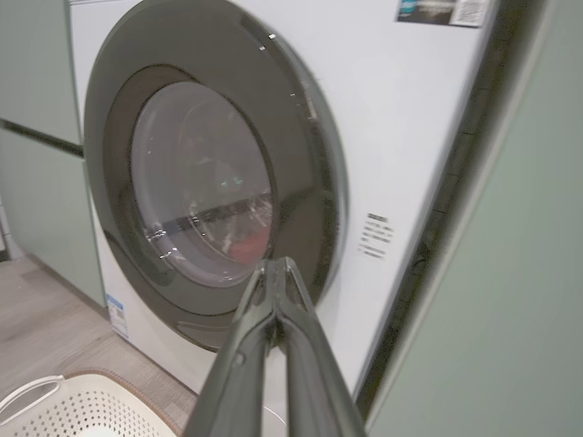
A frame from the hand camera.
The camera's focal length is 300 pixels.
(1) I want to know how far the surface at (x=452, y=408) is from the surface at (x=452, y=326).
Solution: About 4.4 in
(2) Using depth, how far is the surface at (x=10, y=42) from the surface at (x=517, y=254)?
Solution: About 38.2 in
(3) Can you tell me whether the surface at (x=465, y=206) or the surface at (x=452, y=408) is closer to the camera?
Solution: The surface at (x=465, y=206)
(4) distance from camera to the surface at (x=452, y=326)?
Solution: About 12.6 in
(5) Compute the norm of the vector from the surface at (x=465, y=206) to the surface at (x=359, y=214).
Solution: About 3.9 in
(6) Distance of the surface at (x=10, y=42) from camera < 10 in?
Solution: Nope
